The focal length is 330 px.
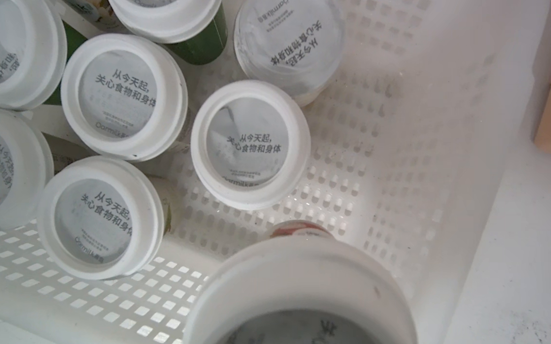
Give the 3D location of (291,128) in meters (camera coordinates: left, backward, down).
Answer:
(-0.010, -0.194, -0.023)

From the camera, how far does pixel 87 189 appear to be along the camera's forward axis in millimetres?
201

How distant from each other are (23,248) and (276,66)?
19.3 cm

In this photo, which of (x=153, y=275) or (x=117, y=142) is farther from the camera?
(x=153, y=275)

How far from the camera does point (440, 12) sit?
0.701ft

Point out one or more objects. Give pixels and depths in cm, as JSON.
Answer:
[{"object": "basket", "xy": [395, 105], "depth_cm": 26.6}]

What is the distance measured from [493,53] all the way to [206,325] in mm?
184

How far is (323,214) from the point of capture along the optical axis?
0.870ft

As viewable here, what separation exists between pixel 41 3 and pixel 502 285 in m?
0.37

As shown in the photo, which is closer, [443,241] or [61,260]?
[443,241]

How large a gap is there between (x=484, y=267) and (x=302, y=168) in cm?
17.9

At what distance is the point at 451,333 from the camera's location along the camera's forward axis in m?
0.25

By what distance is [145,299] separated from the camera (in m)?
0.20

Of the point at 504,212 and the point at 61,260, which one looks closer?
the point at 61,260

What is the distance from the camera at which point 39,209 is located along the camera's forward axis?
0.641 feet

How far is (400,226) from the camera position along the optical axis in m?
0.20

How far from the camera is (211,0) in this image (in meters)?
0.21

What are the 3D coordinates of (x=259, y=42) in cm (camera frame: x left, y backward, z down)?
(0.9, -21.7, -7.5)
